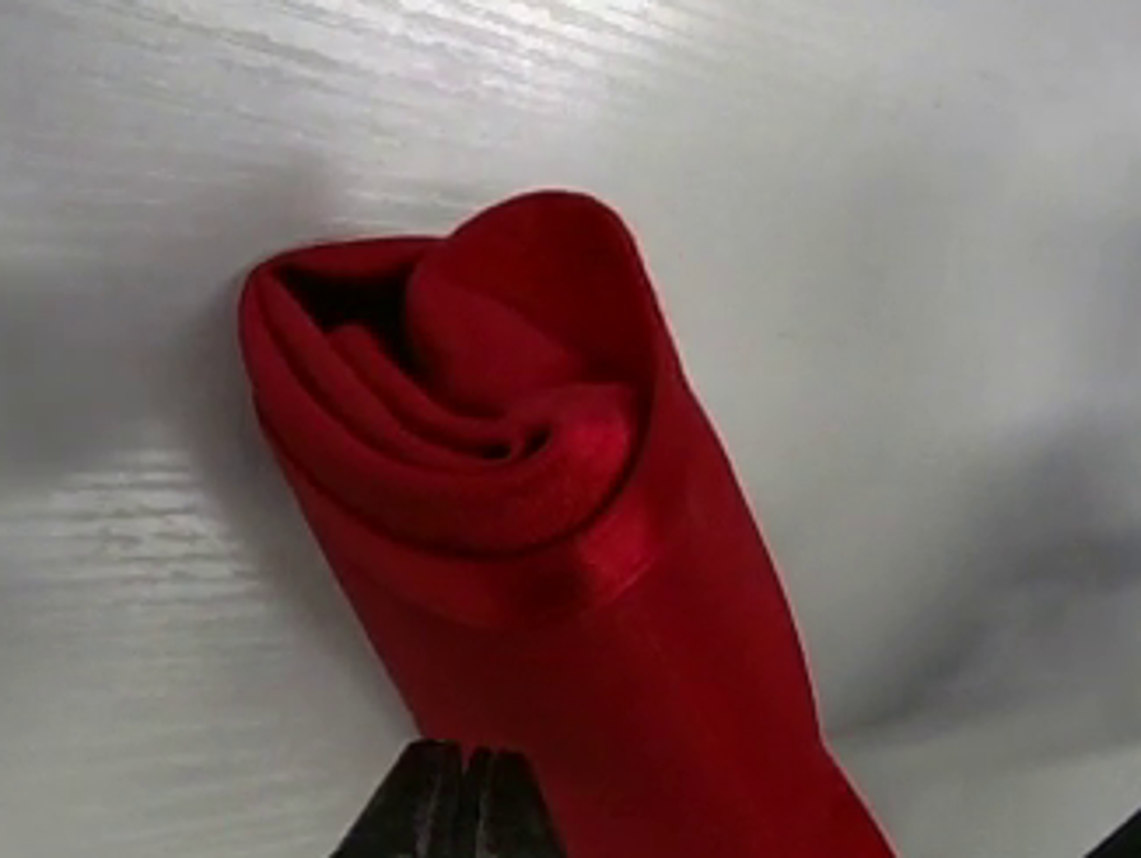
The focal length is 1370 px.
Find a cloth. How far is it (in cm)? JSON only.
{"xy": [484, 421], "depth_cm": 15.6}
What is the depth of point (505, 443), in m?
0.15
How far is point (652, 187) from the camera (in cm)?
20.5
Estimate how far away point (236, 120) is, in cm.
16.8
